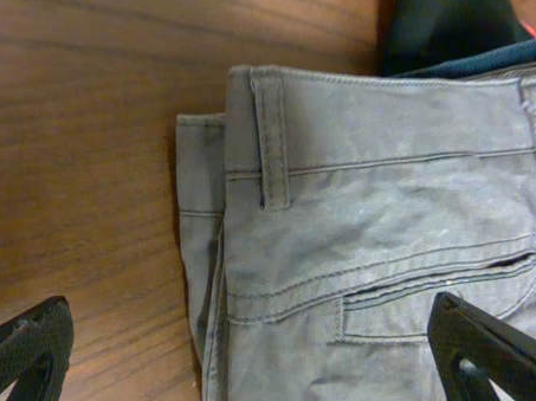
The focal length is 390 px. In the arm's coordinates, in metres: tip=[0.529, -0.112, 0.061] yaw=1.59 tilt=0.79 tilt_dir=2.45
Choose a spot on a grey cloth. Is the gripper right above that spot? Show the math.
Grey cloth: at (381, 192)
Spot straight below the gripper: (151, 293)
Offset right in the image: about 0.081 m
Offset up in the image: about 0.042 m
Image right, in the arm's axes = (cos(yaw), sin(yaw)) = (cos(1.59), sin(1.59)) = (-0.019, 1.000)
Image up, in the arm's axes = (-sin(yaw), cos(yaw)) = (-1.000, -0.019)
Move = offset right * image right + offset up * image up = 0.081 * (-0.019, 1.000) + 0.042 * (-1.000, -0.019) = (-0.044, 0.080) m
Target = tip + move = (0.529, -0.112) + (-0.044, 0.080) = (0.485, -0.032) m
Distance to move = sqrt((-0.044)^2 + 0.080^2) = 0.091 m
Lined up (within 0.02 m)? 0.091 >= 0.02, so no
